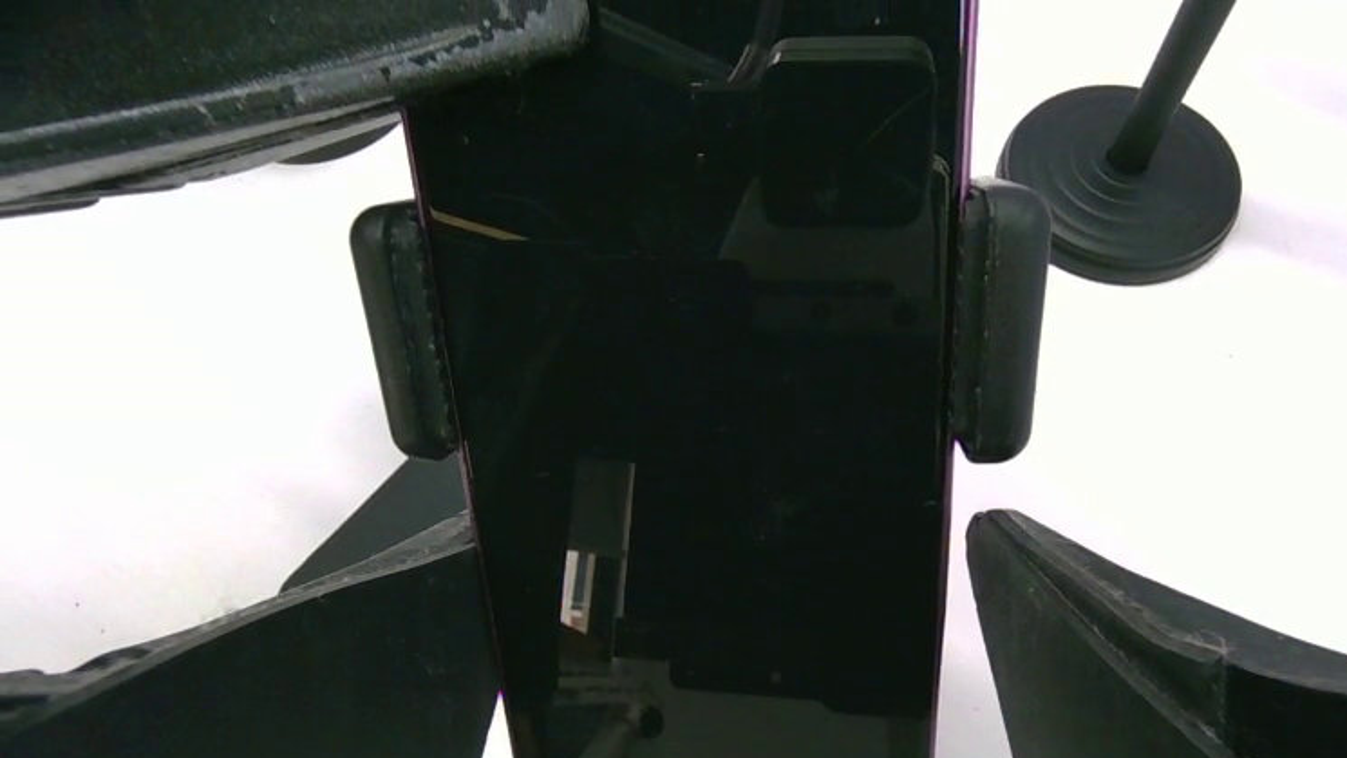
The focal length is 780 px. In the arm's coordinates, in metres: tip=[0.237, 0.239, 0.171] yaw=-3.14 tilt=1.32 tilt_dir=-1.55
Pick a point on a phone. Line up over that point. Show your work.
Phone: at (689, 189)
Where the gripper would land: (747, 526)
Error right in the picture ≈ -0.002 m
Error up in the picture ≈ 0.020 m
Picture right, in the arm's axes = (cos(yaw), sin(yaw)) = (cos(-3.14), sin(-3.14)) = (-1.000, -0.002)
Picture up, in the arm's axes = (-sin(yaw), cos(yaw)) = (0.002, -1.000)
Move = error right × picture right + error up × picture up = -0.002 × (-1.000, -0.002) + 0.020 × (0.002, -1.000) = (0.002, -0.020) m
Goal = tip + move = (0.237, 0.239) + (0.002, -0.020) = (0.239, 0.219) m
Distance to move = √(0.002² + (-0.020)²) = 0.02010 m
Lined up before moving (within 0.02 m)? 0.02010 ≥ 0.02, so no
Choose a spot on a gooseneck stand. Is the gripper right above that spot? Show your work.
Gooseneck stand: at (1120, 154)
Where the gripper would land: (747, 526)
Error right in the picture ≈ 0.162 m
Error up in the picture ≈ 0.225 m
Picture right, in the arm's axes = (cos(yaw), sin(yaw)) = (cos(-3.14), sin(-3.14)) = (-1.000, -0.002)
Picture up, in the arm's axes = (-sin(yaw), cos(yaw)) = (0.002, -1.000)
Move = error right × picture right + error up × picture up = 0.162 × (-1.000, -0.002) + 0.225 × (0.002, -1.000) = (-0.162, -0.225) m
Goal = tip + move = (0.237, 0.239) + (-0.162, -0.225) = (0.075, 0.014) m
Distance to move = √((-0.162)² + (-0.225)²) = 0.277 m
Lined up (within 0.02 m)? 0.277 ≥ 0.02, so no
